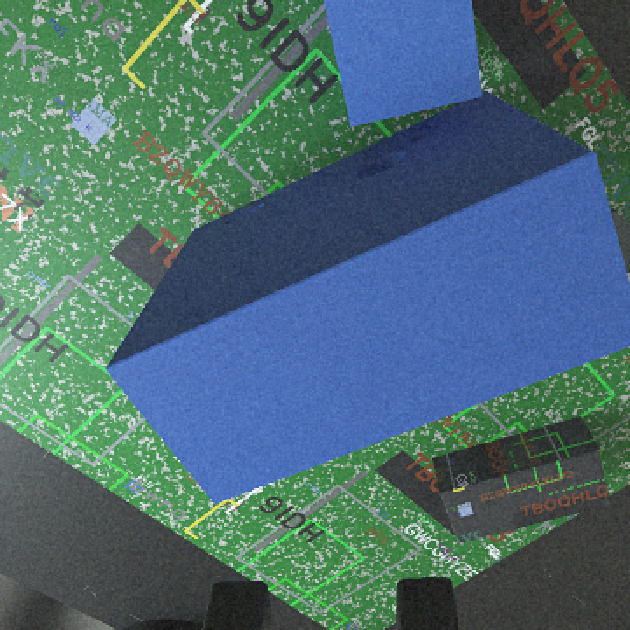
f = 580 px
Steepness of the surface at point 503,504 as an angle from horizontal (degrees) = 0
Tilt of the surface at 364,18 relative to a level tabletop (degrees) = 0
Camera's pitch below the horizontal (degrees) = 62
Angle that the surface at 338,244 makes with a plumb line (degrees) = 0
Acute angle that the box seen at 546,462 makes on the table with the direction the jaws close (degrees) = 18
